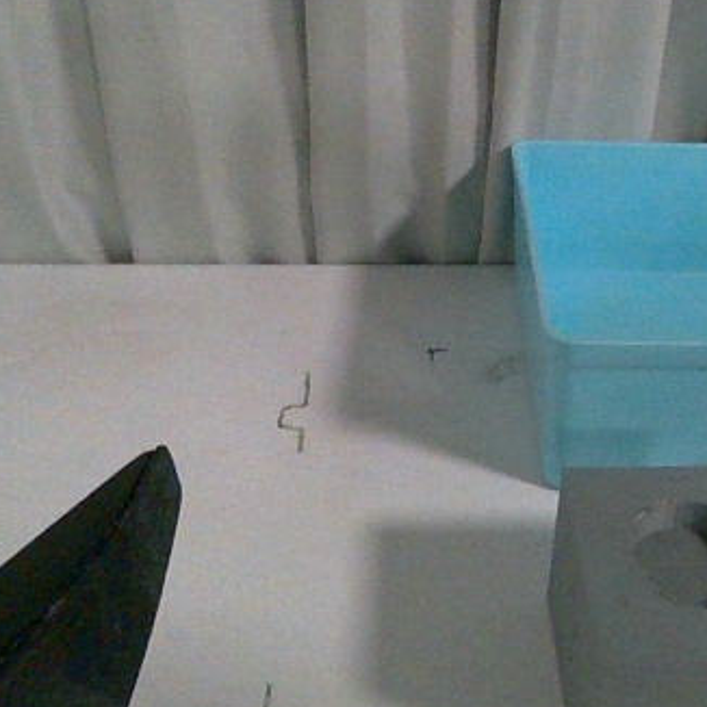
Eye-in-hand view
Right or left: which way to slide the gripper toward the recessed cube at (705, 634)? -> right
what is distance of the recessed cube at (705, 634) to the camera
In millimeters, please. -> 287
